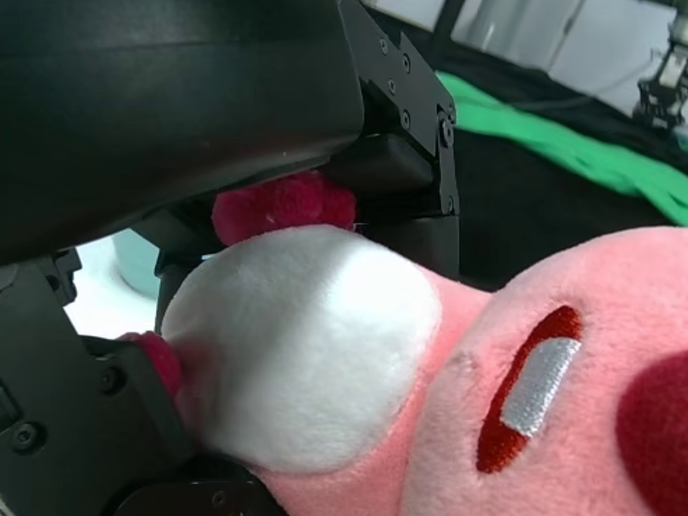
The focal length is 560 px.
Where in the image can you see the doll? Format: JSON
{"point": [577, 438]}

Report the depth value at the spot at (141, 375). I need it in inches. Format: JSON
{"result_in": 3.5}

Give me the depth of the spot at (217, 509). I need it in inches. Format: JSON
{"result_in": 3.8}

